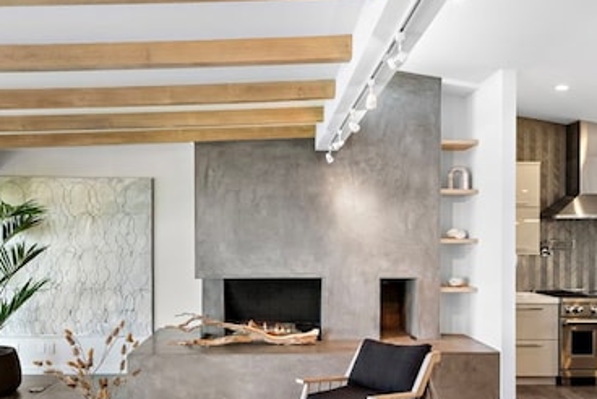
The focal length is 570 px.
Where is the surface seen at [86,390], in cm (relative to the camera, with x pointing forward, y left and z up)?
(274, 105, -95)

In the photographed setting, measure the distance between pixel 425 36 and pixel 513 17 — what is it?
2.31 feet

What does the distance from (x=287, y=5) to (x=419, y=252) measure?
323cm

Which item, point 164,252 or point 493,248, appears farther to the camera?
point 164,252

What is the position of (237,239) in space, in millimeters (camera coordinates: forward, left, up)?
(5547, 595, -394)

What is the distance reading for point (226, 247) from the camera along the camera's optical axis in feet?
18.2

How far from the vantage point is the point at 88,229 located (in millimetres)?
6268

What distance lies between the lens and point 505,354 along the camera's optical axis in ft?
16.3

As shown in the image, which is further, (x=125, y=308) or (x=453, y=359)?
(x=125, y=308)

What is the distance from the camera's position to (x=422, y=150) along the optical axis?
18.6ft

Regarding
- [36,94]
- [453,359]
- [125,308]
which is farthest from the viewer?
[125,308]

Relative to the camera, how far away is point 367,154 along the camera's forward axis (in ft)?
18.6

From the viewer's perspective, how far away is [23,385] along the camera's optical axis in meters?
5.69

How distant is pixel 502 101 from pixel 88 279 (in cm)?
457

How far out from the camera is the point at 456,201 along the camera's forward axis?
6.00 meters

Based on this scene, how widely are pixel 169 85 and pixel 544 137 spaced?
4.62 metres

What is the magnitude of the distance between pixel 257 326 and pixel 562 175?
4.06 m

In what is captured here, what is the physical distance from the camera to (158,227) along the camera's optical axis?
6379mm

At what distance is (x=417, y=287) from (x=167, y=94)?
2969 millimetres

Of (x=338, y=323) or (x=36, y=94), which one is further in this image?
(x=338, y=323)

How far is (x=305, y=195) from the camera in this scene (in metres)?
5.63

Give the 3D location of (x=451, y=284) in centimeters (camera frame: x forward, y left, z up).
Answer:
(565, -150, -85)

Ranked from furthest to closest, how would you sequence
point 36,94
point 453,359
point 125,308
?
point 125,308 > point 453,359 > point 36,94
